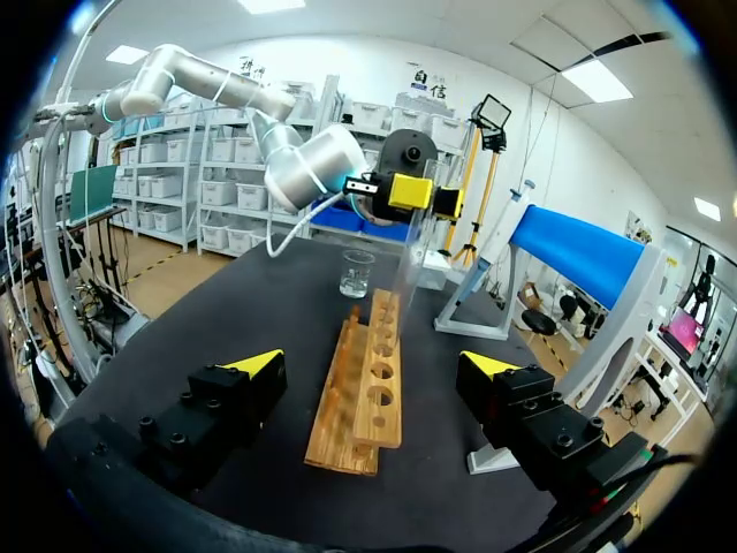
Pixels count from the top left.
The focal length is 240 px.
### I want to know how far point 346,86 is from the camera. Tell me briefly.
1.94 m, roughly.

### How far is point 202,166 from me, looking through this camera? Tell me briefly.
Looks like 1.78 m.

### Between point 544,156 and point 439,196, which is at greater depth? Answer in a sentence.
I'd go with point 544,156.

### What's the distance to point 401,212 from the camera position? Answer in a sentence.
That's 0.27 m.

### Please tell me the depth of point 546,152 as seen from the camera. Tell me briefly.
Roughly 2.04 m from the viewpoint.

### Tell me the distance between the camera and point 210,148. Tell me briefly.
Estimated at 1.83 m.

